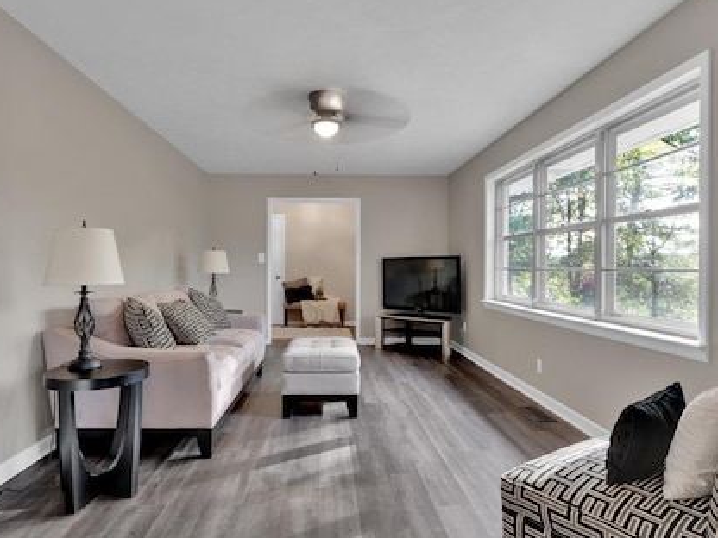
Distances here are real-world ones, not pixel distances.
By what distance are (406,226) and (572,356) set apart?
366cm

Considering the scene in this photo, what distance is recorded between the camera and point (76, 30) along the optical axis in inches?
100

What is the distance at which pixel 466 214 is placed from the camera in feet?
20.0

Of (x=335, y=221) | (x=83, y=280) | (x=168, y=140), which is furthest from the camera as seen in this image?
(x=335, y=221)

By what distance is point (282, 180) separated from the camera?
21.9ft

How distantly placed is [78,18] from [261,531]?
2.67m

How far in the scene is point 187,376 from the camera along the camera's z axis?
107 inches

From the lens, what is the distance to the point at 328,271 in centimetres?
958

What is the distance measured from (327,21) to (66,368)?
2.21 metres

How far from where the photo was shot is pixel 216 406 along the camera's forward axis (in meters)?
2.87

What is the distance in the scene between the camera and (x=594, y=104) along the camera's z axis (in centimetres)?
320

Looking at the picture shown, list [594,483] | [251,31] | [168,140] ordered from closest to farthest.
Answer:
[594,483]
[251,31]
[168,140]

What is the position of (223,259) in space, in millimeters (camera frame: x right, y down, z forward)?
(-1608, -116, 5570)

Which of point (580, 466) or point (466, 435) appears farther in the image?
point (466, 435)

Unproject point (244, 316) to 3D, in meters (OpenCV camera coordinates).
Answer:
(-1.21, 0.49, 4.97)

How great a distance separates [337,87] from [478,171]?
2685mm

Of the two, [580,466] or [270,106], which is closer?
[580,466]

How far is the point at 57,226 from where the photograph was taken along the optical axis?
9.35 feet

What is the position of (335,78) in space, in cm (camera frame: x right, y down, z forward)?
(-17, -130, 324)

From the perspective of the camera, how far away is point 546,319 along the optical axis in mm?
3850

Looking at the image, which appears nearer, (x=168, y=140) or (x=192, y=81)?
(x=192, y=81)

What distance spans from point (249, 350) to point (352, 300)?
5595mm

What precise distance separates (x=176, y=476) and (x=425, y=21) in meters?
2.76
